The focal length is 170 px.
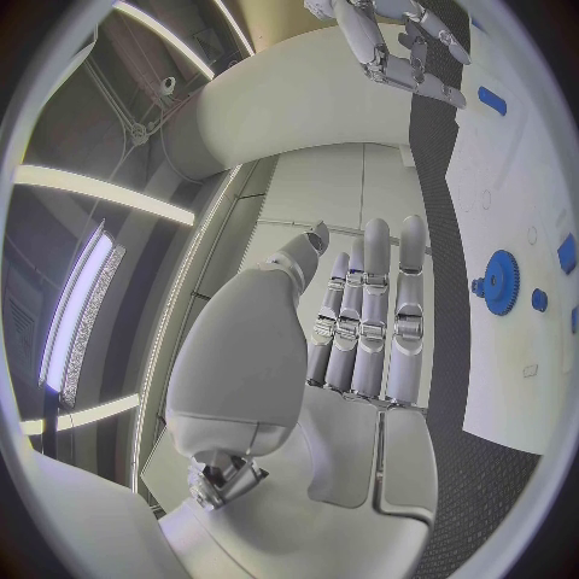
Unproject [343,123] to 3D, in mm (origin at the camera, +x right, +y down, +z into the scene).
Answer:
(334, -888, 831)

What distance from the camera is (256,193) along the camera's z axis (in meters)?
1.782

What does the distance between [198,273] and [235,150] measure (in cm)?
110.5

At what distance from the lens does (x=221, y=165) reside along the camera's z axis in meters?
1.318

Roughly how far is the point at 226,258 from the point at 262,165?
112.1cm

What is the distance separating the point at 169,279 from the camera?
1223mm

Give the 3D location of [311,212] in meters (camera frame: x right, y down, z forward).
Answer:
(0.154, -0.502, 1.241)

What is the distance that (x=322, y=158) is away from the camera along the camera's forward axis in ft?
4.407

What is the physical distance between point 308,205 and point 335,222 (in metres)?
0.277

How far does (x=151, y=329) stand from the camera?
1.141 meters

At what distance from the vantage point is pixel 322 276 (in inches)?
42.42

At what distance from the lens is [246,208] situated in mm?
1749

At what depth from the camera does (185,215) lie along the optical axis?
1162 mm

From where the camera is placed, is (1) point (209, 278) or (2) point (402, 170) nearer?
(2) point (402, 170)

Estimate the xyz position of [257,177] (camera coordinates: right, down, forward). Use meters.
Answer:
(-0.447, -1.159, 1.864)

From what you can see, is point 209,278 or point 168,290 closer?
point 168,290

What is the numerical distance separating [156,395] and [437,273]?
2.227m

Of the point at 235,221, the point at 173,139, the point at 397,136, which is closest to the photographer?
the point at 397,136

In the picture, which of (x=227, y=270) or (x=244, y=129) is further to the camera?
(x=227, y=270)

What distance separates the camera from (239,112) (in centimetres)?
88.1

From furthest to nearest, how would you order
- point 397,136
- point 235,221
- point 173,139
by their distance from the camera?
point 235,221
point 173,139
point 397,136

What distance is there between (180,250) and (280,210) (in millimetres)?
972

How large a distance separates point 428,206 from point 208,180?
1.932 metres
